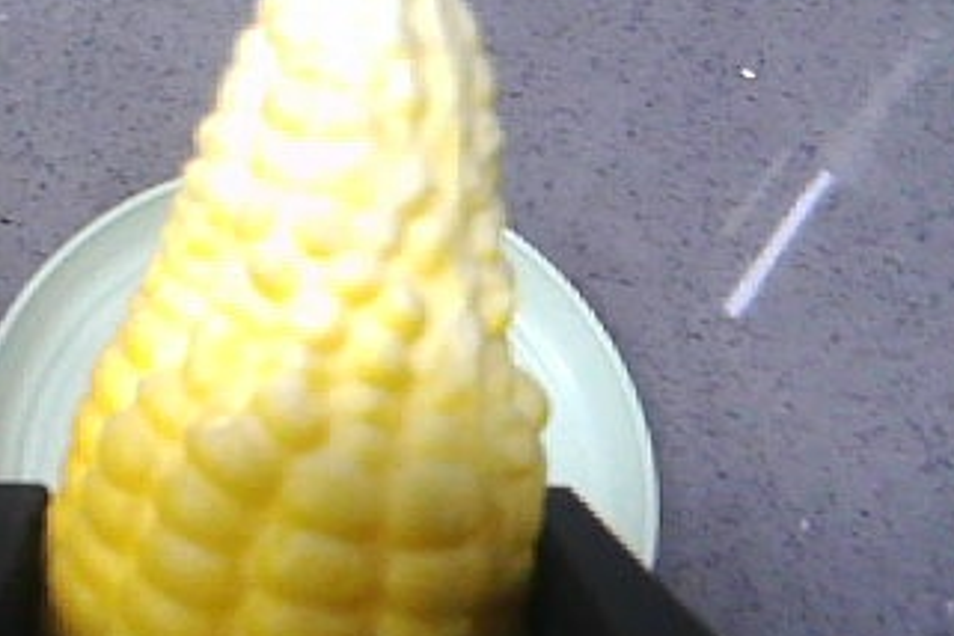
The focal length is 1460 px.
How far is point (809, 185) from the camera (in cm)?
47.2
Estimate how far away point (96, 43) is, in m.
0.484
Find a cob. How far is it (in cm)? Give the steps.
Position in the image: (292, 524)
Edges: (76, 436), (541, 469)
Size in pixels = √((541 − 76)² + (469 − 436)²) = 466 px
Real size ≈ 3.3 cm
Depth = focal length × real size ÷ size in pixels = 1460 × 3.3 ÷ 466 = 10.3 cm
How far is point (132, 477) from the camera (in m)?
0.100
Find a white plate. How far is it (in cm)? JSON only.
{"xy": [60, 319], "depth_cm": 42.5}
